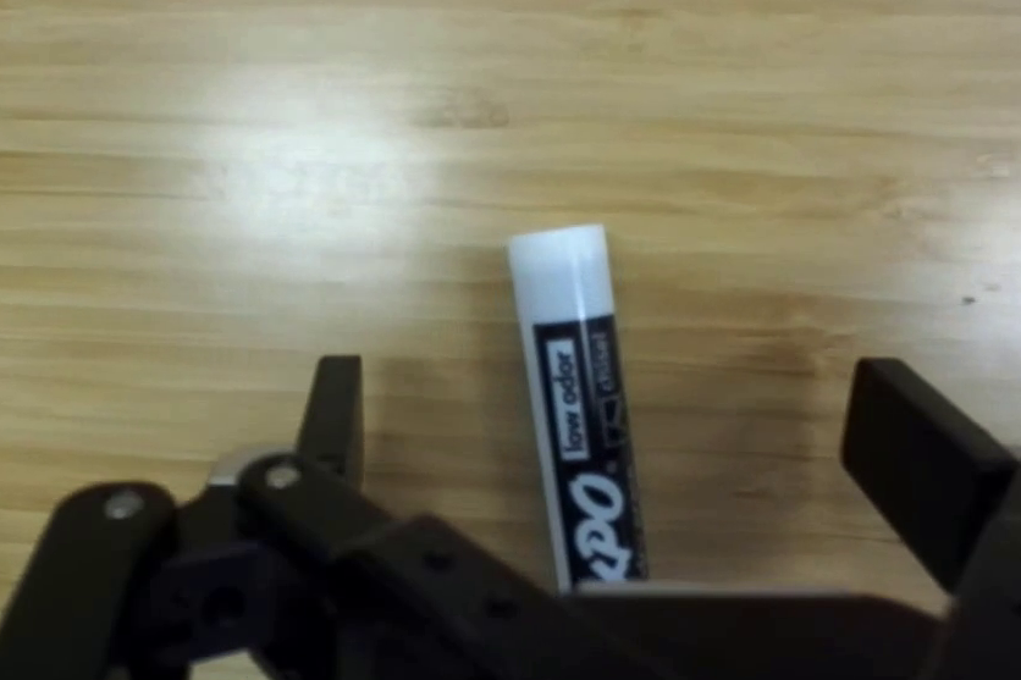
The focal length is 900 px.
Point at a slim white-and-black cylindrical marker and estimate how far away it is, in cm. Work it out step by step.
Location: (559, 267)
Edge pixels: (532, 415), (624, 401)
Size in the image = sqrt((624 - 532)^2 + (415 - 401)^2) = 93 px
True size: about 1.7 cm
Distance from the camera = focal length * true size / size in the image = 900 * 1.7 / 93 = 16.5 cm
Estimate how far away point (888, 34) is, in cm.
17.2
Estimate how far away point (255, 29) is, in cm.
18.2
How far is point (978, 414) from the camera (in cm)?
17.3
